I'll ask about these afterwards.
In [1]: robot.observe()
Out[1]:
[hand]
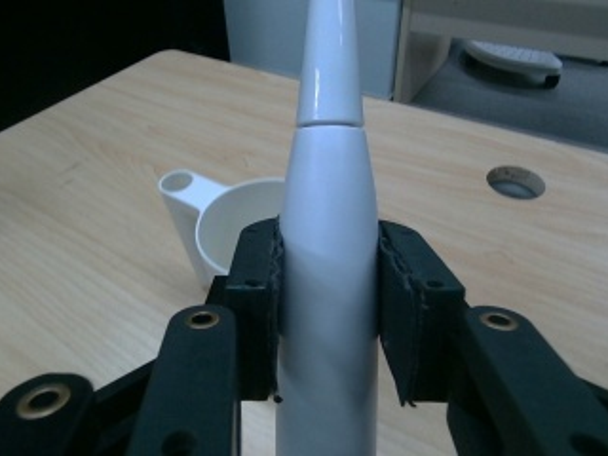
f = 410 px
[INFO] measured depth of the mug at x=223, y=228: 23 cm
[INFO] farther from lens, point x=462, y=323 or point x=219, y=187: point x=219, y=187
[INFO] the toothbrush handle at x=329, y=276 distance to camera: 9 cm
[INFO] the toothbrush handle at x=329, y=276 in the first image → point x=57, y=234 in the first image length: 35 cm
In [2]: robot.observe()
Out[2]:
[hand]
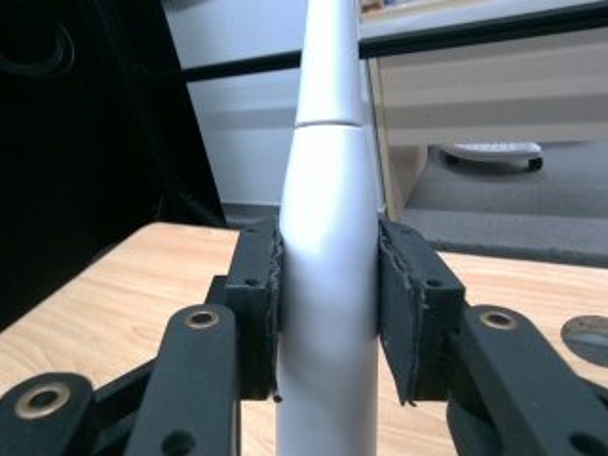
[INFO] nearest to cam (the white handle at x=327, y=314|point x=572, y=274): the white handle at x=327, y=314
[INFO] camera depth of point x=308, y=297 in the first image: 9 cm
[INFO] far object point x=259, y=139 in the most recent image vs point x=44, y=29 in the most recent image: point x=259, y=139 in the most recent image
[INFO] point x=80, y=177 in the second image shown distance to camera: 119 cm
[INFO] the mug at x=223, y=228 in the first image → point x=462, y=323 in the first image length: 18 cm
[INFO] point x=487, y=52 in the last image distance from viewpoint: 114 cm
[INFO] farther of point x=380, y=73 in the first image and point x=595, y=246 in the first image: point x=380, y=73 in the first image
